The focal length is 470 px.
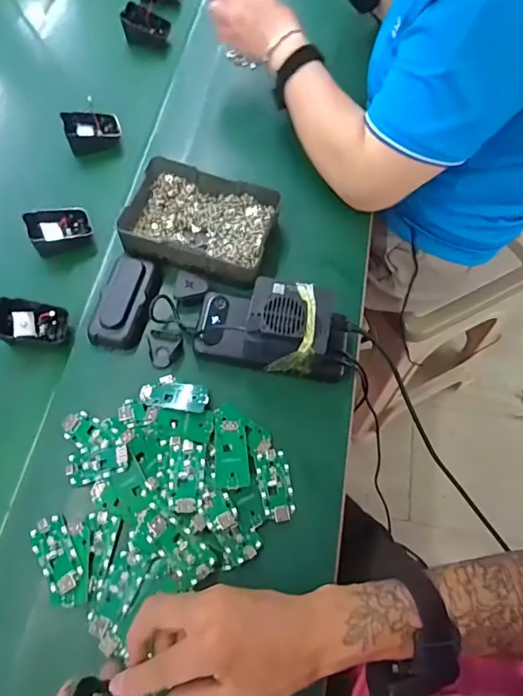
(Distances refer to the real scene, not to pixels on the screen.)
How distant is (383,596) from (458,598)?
55mm

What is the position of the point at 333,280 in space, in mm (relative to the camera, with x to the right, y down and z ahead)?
(84, -78, 551)

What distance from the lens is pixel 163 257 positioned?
0.530 metres

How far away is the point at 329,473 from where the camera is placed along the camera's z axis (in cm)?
46.0

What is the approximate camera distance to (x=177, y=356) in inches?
19.55

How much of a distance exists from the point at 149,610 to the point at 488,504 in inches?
41.98

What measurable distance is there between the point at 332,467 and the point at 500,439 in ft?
3.036

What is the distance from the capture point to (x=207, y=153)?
61.5cm

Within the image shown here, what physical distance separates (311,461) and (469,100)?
383 millimetres

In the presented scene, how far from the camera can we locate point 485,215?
62.3cm

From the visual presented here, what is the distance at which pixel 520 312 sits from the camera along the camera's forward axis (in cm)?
129.4

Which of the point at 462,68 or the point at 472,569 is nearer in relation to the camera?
the point at 472,569

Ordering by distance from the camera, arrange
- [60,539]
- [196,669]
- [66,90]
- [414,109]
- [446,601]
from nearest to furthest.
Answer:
[196,669]
[446,601]
[60,539]
[414,109]
[66,90]

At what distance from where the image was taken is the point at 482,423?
1.212 meters

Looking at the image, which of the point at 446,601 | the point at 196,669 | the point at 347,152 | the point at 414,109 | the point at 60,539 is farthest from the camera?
the point at 347,152

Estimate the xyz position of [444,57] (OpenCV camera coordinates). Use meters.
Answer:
(0.170, -0.271, 0.437)

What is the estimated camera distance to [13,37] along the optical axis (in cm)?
84.1

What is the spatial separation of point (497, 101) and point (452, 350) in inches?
35.91

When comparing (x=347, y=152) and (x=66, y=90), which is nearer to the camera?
(x=347, y=152)

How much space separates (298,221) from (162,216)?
0.163 metres

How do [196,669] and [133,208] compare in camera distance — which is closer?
[196,669]

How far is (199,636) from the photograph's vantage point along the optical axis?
1.009 feet

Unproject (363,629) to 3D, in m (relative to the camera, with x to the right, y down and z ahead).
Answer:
(0.071, 0.196, 0.331)
